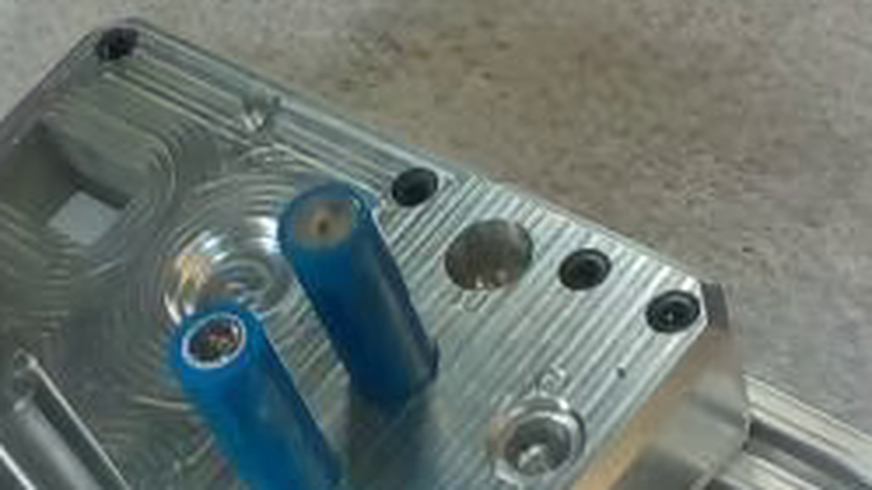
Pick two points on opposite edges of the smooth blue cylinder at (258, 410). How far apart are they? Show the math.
Real span: about 1.7 cm
Edge pixels: (213, 436), (296, 389)
Span in pixels = sqrt((296 - 213)^2 + (436 - 389)^2) = 95 px
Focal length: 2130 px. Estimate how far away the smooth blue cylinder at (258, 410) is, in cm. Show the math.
Distance from the camera = focal length * real span / span in pixels = 2130 * 1.7 / 95 = 38.1 cm
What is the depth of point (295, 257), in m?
0.388
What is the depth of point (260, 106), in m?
0.477
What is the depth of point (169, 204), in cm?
46.7
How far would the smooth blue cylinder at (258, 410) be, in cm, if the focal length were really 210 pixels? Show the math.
Distance from the camera = focal length * real span / span in pixels = 210 * 1.7 / 95 = 3.8 cm
